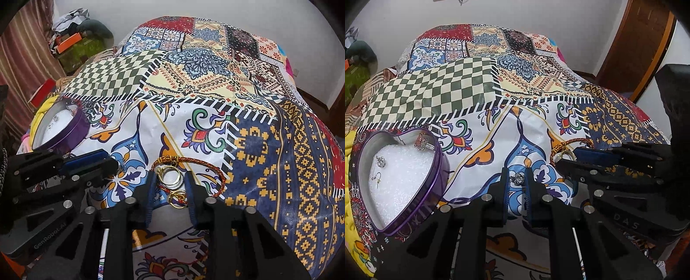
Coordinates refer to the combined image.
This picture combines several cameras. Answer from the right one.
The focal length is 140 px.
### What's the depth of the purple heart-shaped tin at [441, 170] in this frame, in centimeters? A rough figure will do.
Estimated at 10 cm.

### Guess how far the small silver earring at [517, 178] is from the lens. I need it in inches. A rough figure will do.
Close to 5 in.

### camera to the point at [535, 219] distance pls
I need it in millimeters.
67 mm, roughly.

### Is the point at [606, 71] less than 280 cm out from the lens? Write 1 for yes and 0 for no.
1

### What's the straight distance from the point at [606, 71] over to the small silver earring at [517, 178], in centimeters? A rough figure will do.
224 cm or so.

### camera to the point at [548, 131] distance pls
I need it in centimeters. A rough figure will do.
It's 16 cm away.

